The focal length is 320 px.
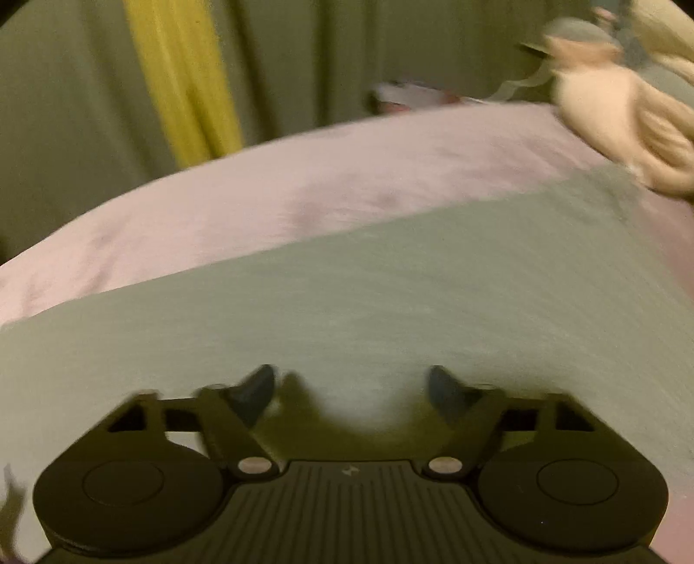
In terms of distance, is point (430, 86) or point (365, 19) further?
point (430, 86)

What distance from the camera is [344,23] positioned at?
78.4cm

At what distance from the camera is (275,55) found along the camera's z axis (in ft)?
2.675

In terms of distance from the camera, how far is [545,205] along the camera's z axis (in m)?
0.198

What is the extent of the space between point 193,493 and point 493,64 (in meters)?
1.360

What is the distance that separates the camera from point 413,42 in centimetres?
85.6

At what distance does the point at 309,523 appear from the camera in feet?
0.140

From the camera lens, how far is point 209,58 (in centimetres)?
76.5

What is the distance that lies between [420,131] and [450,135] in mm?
30

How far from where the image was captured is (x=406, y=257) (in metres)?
0.183

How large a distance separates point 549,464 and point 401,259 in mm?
143

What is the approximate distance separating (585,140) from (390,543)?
459 millimetres

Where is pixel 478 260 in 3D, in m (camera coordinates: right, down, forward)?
(0.073, -0.021, 0.174)

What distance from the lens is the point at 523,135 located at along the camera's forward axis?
0.268 meters

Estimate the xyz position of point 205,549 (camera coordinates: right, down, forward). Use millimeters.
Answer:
(-22, 38, 34)

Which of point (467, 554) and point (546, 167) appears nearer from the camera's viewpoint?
point (467, 554)

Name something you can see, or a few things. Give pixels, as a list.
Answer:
- bedspread (282, 191)
- beige plush toy (625, 126)

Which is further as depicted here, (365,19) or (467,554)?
(365,19)
